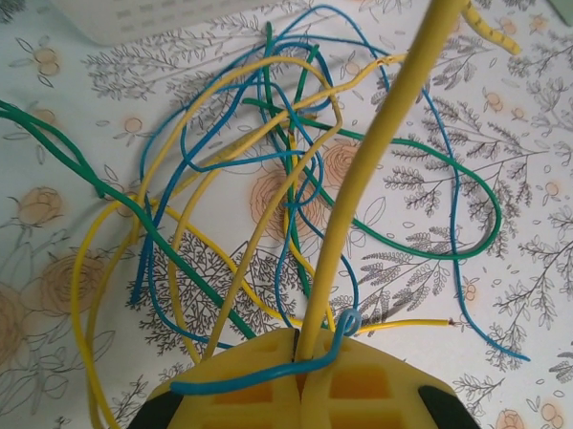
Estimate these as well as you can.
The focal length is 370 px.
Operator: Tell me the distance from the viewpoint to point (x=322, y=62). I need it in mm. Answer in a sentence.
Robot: The estimated depth of point (x=322, y=62) from the camera is 222 mm.
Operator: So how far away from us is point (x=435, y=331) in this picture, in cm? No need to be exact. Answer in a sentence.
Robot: The camera is separated from point (x=435, y=331) by 19 cm.
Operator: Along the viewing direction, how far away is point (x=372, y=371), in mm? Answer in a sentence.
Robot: The distance from the camera to point (x=372, y=371) is 71 mm.
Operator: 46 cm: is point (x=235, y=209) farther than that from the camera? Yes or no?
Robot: No
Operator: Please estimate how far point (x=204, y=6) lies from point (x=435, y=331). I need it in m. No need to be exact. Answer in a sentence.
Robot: The distance from point (x=204, y=6) to point (x=435, y=331) is 0.21 m.
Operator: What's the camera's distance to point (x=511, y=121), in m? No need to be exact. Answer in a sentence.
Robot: In this image, the depth of point (x=511, y=121) is roughly 0.24 m.
